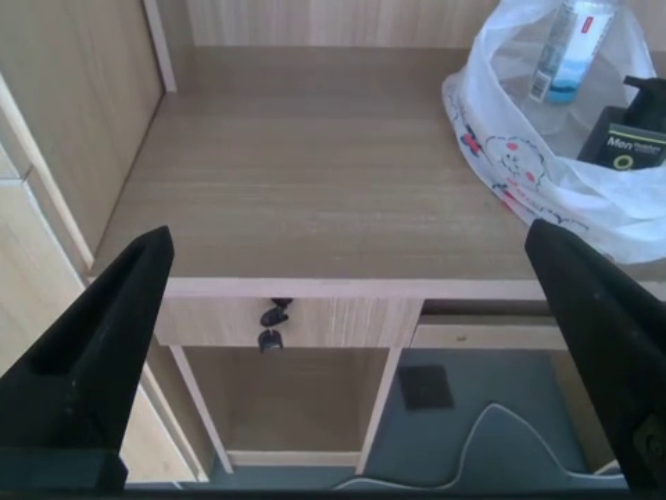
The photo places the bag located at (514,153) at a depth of 46.1 centimetres.
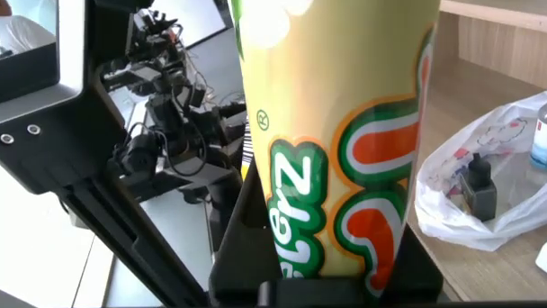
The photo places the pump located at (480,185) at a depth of 47.8 centimetres.
